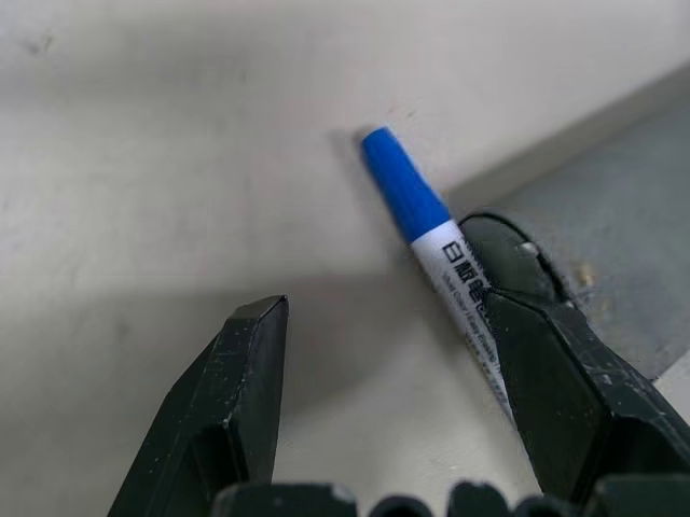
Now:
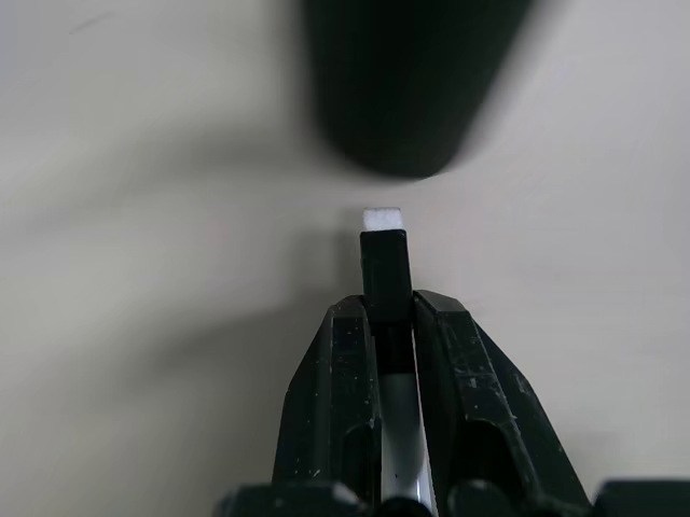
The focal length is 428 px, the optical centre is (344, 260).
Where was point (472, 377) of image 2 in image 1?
on the gripper
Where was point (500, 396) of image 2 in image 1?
on the gripper
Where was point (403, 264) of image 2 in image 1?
moved
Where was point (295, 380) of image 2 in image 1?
on the gripper
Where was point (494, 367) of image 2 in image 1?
on the gripper
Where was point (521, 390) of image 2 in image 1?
on the gripper
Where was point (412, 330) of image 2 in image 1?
on the gripper
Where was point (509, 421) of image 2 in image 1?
on the gripper
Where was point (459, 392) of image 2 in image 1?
on the gripper
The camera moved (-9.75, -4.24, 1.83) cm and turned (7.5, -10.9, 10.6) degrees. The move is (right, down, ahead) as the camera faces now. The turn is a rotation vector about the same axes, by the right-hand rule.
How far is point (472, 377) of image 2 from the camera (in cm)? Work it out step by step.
In image 1: it moves with the camera, so can't triangulate
Depth by eye ≈ 6.6 cm
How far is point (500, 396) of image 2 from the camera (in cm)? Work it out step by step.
In image 1: it moves with the camera, so can't triangulate
Depth by eye ≈ 6.4 cm
